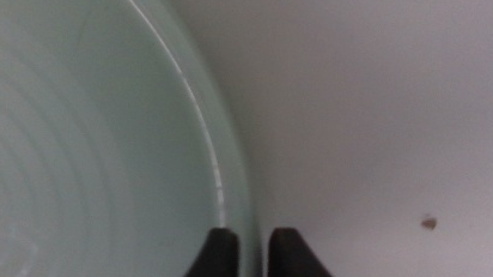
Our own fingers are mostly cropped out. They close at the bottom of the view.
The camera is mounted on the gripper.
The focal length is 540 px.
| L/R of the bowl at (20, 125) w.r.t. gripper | left |
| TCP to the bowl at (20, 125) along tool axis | 0.03 m |
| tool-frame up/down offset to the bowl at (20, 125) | up by 0.02 m |
